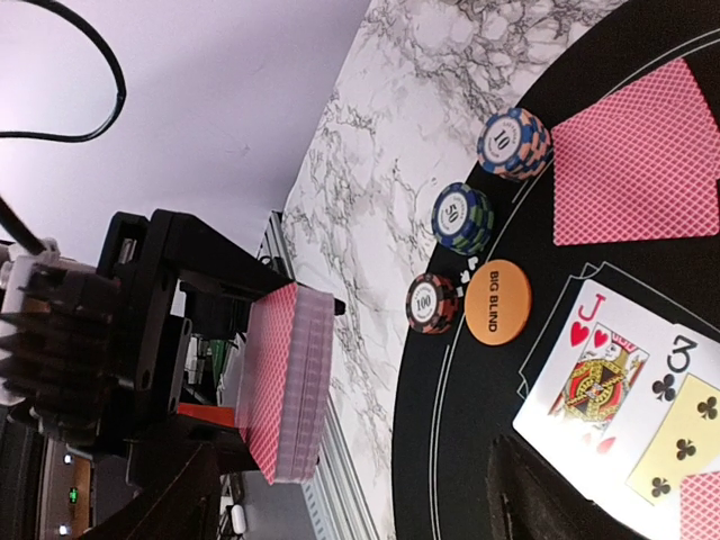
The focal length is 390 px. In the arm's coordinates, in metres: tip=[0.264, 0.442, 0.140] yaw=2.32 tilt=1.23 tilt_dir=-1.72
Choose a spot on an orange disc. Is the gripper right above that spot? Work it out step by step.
Orange disc: pixel (498, 297)
Where the gripper would land: (582, 423)
Gap right in the image: about -0.040 m
Gap up in the image: about 0.074 m
Image right, in the arm's axes = (cos(yaw), sin(yaw)) = (cos(2.32), sin(2.32)) = (-0.681, 0.732)
Image up, in the arm's axes = (-sin(yaw), cos(yaw)) = (-0.732, -0.681)
Move = gap right * image right + gap up * image up = -0.040 * (-0.681, 0.732) + 0.074 * (-0.732, -0.681) = (-0.027, -0.080) m
Target = tip + move = (0.264, 0.442) + (-0.027, -0.080) = (0.237, 0.362) m
Length of the move = sqrt((-0.027)^2 + (-0.080)^2) = 0.084 m
Lined up (within 0.02 m)? 0.084 >= 0.02, so no
